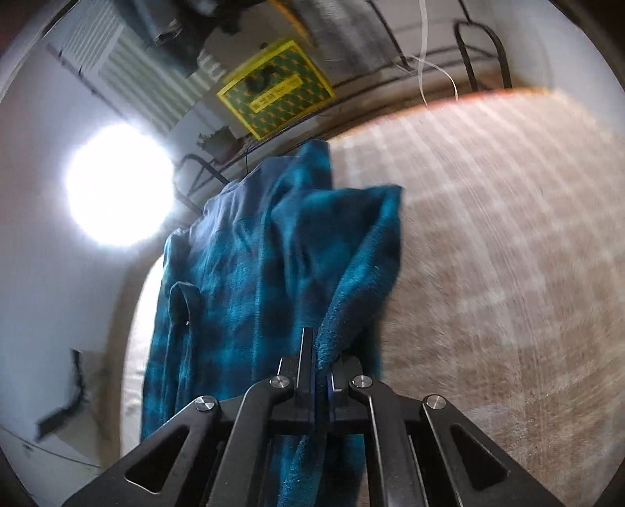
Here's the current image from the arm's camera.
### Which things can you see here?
I can see a blue plaid garment, a checked beige cover, a black gripper, a bright light, a yellow and green box and a black metal frame.

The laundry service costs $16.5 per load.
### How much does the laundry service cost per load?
The laundry service costs $16.5 per load.

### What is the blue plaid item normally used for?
Wearing as clothing.

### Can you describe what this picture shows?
A gripper is holding part of a blue plaid garment above a bed with a checked beige cover, with a bright light and a metal frame in the background.

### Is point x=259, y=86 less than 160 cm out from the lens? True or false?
true

